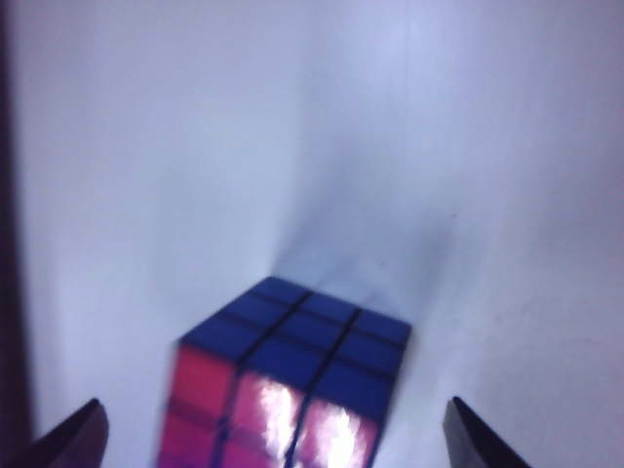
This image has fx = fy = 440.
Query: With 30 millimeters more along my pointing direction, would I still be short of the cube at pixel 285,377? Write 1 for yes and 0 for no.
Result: 0
